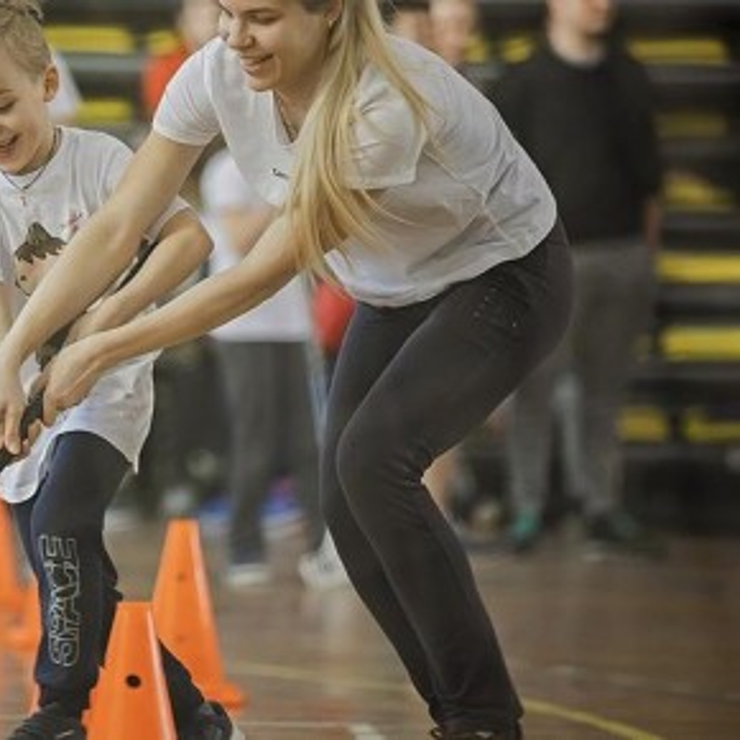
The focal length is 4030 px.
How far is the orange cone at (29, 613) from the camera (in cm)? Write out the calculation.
Opposite edges: (35, 582), (8, 643)
Physical span ≈ 16.8 cm
Apparent span = sqrt((35 - 8)^2 + (643 - 582)^2) = 67 px
Distance = focal length * physical span / apparent span = 4030 * 16.8 / 67 = 1010.5 cm
